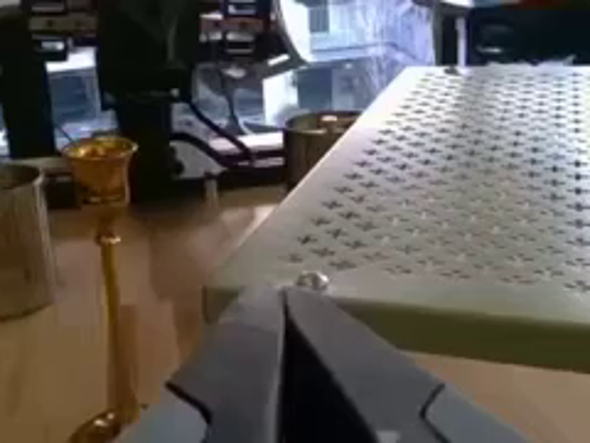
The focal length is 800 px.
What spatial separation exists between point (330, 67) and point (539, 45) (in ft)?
3.860

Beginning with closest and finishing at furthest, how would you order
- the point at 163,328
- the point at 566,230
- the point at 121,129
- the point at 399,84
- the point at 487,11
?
the point at 566,230 → the point at 399,84 → the point at 163,328 → the point at 121,129 → the point at 487,11

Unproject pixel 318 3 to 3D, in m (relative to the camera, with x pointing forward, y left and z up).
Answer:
(3.451, -0.096, 0.948)

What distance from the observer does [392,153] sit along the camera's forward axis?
0.344 metres

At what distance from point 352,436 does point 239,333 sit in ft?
0.067

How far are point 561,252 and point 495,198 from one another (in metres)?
0.049

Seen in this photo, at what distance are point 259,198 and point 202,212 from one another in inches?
2.50

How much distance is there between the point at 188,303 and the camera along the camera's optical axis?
553 mm

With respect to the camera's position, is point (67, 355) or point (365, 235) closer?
point (365, 235)

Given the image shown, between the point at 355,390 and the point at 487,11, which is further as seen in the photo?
the point at 487,11

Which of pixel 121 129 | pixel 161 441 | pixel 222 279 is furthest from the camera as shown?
pixel 121 129

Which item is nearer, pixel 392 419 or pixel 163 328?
pixel 392 419

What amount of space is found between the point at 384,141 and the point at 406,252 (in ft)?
0.398

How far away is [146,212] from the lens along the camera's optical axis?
72.4 centimetres

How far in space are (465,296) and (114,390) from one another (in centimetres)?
24.8

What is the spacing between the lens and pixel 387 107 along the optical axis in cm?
42.4

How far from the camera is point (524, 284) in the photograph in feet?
0.735

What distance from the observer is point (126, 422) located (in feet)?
1.332

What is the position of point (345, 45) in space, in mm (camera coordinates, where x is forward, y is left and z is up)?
(3514, -215, 775)

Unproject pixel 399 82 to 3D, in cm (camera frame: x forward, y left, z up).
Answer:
(47.6, -6.1, 8.2)

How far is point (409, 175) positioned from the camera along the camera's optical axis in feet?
1.035

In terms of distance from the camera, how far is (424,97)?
438 mm

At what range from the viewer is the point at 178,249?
25.27 inches
